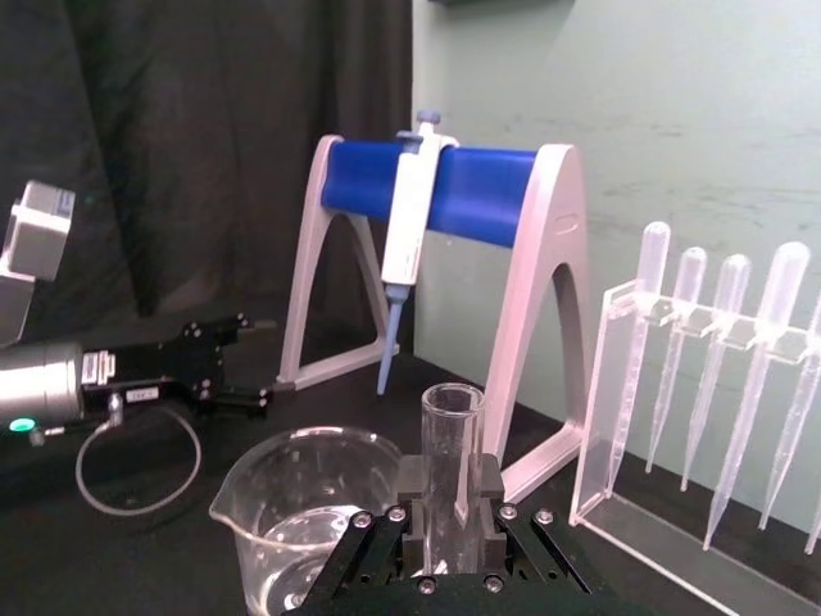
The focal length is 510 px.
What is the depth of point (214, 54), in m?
0.72
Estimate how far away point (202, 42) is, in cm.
71.0
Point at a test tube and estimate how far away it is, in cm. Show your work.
Location: (452, 404)
Edges: (423, 478), (480, 478)
Size in pixels = 480 - 423 = 57 px
True size ~ 1.6 cm
Depth = focal length * true size / size in pixels = 510 * 1.6 / 57 = 14.3 cm
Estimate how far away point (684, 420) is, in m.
0.71
